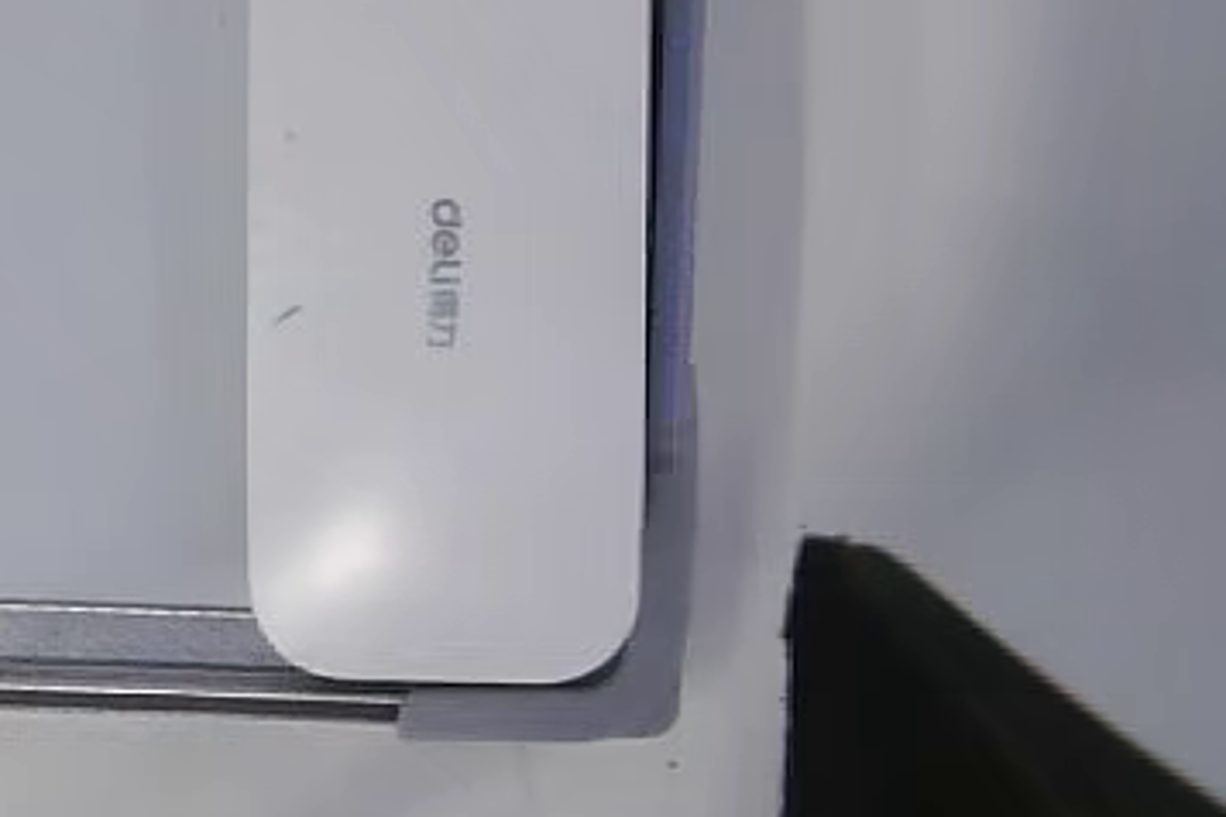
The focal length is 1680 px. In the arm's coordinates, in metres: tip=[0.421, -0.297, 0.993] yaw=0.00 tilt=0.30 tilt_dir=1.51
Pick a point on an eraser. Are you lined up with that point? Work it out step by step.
Eraser: at (451, 262)
Where the gripper would land: (326, 354)
Offset right in the picture ≈ 0.019 m
Offset up in the picture ≈ 0.014 m
Picture right, in the arm's axes = (cos(yaw), sin(yaw)) = (cos(0.00), sin(0.00)) = (1.000, 0.000)
Picture up, in the arm's axes = (-sin(yaw), cos(yaw)) = (0.000, 1.000)
Move = offset right × picture right + offset up × picture up = 0.019 × (1.000, 0.000) + 0.014 × (0.000, 1.000) = (0.019, 0.014) m
Target = tip + move = (0.421, -0.297) + (0.019, 0.014) = (0.440, -0.283) m
Length of the move = √(0.019² + 0.014²) = 0.024 m
Lined up (within 0.02 m)? 0.024 ≥ 0.02, so no
